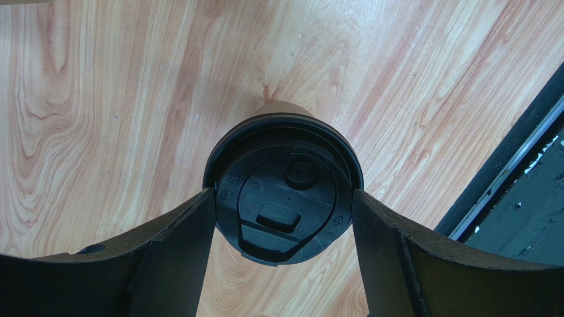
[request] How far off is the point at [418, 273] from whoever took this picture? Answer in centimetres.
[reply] The depth is 7.4 cm.
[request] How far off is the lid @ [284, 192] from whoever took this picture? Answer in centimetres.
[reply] The depth is 14.4 cm.
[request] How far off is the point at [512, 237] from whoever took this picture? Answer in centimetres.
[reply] The depth is 29.0 cm.
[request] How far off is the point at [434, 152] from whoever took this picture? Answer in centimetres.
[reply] The depth is 25.2 cm.
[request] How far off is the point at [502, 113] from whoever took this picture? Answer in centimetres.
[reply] The depth is 23.9 cm.
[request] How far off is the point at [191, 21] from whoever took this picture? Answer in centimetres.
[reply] The depth is 20.2 cm.
